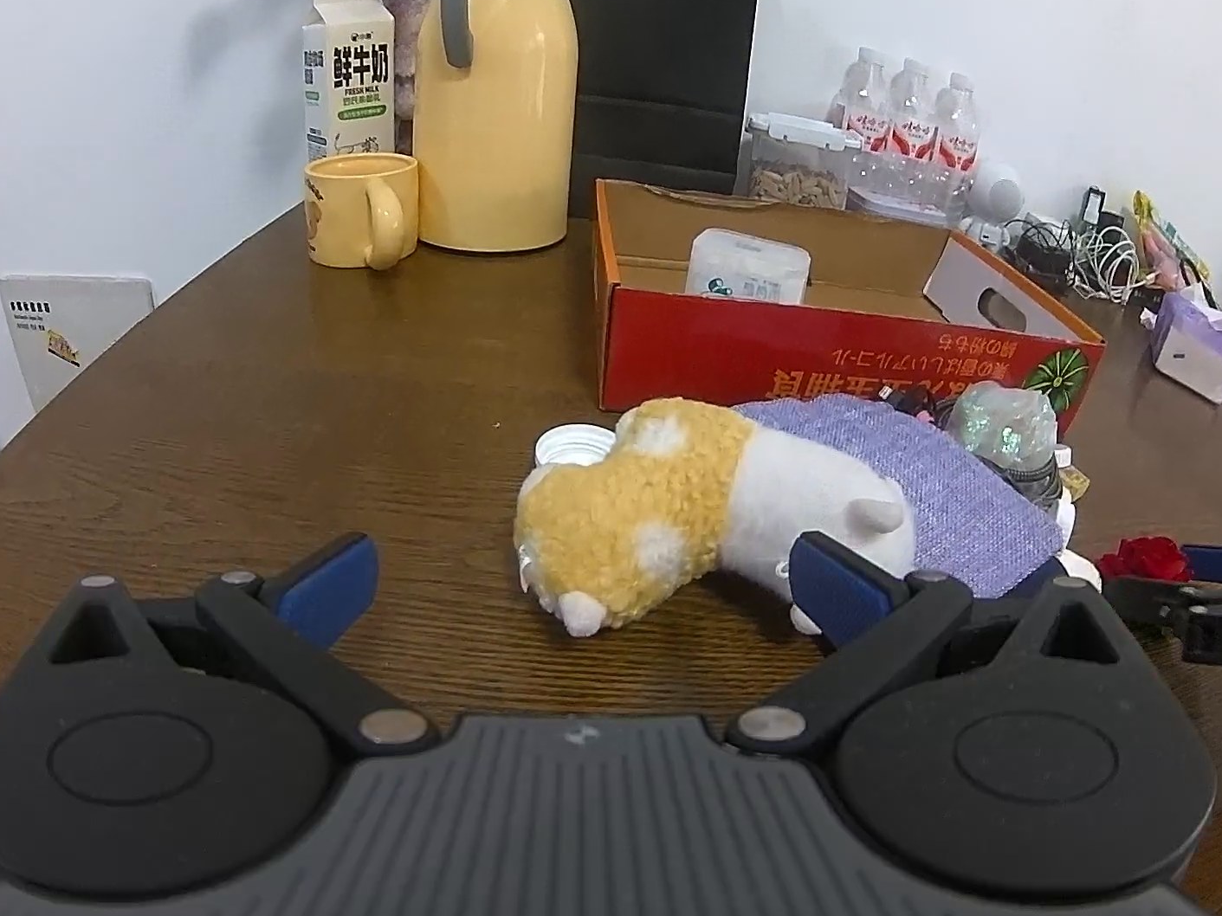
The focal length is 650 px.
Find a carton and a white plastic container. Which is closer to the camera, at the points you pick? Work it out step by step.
Carton: at (351, 24), depth ≈ 50.9 cm
White plastic container: at (730, 262), depth ≈ 33.1 cm
Depths: 33.1 < 50.9
Closer: white plastic container
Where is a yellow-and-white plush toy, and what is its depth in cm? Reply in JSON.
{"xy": [697, 489], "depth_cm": 21.0}
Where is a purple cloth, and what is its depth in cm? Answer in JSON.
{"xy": [976, 532], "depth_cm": 21.0}
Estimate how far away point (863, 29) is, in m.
0.642
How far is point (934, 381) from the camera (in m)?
0.330
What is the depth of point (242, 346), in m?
0.373
